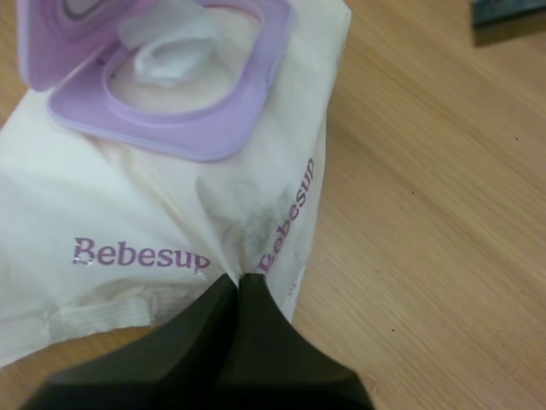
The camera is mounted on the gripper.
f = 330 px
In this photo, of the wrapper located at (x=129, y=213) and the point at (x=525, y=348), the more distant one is the point at (x=525, y=348).
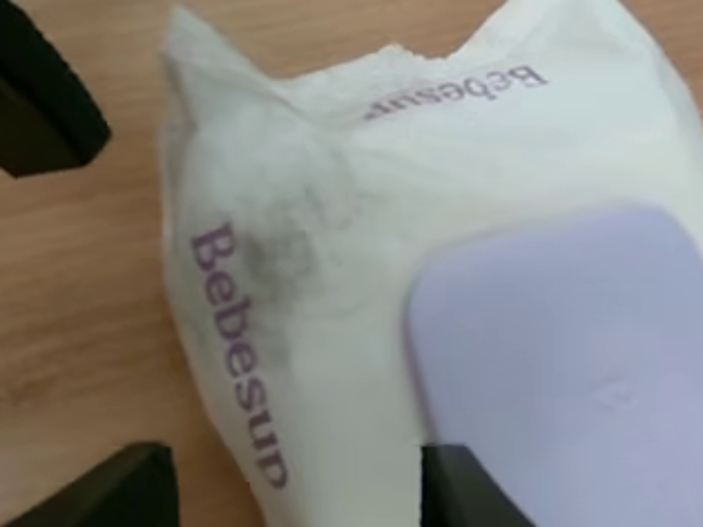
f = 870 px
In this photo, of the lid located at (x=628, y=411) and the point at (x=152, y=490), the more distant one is the lid located at (x=628, y=411).
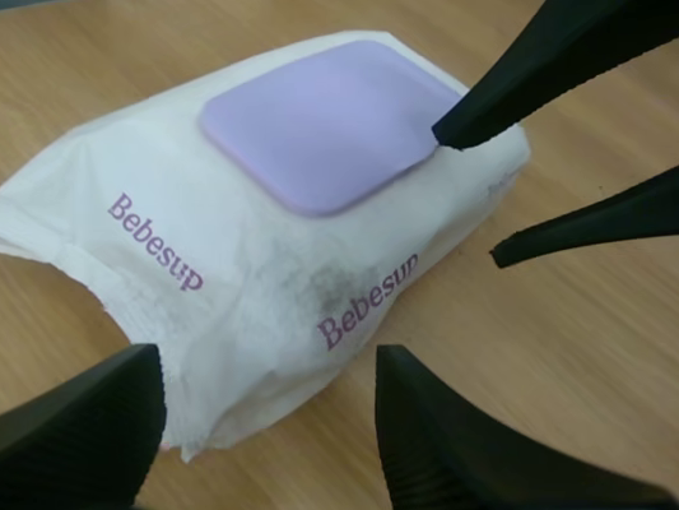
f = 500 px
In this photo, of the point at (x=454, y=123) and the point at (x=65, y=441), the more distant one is the point at (x=454, y=123).
